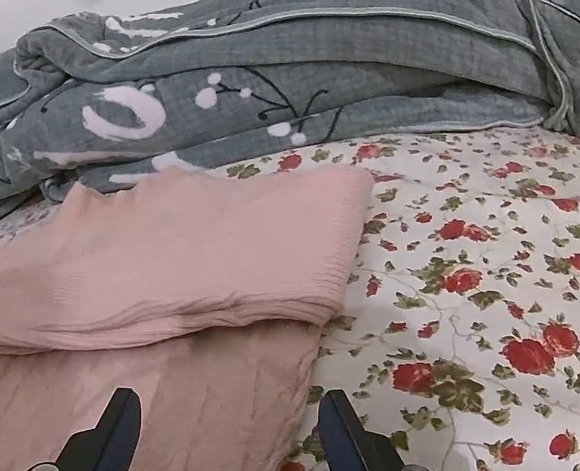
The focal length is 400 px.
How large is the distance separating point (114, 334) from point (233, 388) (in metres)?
0.08

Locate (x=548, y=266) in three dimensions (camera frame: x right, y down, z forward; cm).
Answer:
(14.6, 1.1, 18.7)

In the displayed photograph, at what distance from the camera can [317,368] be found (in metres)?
0.16

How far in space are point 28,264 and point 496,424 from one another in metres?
0.36

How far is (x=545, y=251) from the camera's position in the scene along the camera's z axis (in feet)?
0.65

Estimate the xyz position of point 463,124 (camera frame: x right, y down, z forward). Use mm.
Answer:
(175, -115, 361)

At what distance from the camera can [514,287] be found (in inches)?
7.03

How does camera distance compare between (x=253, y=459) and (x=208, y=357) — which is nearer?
(x=253, y=459)

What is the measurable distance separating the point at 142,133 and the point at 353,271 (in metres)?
0.28

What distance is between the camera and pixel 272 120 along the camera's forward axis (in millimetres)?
388

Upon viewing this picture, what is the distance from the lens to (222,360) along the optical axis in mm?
165

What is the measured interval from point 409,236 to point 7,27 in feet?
2.81

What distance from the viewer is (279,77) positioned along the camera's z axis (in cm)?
36.7

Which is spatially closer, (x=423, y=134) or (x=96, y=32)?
(x=423, y=134)

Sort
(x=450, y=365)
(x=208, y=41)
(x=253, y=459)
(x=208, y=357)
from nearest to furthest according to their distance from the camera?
(x=253, y=459) < (x=450, y=365) < (x=208, y=357) < (x=208, y=41)

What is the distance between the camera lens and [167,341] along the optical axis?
18.4 centimetres

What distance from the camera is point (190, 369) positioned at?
0.17m
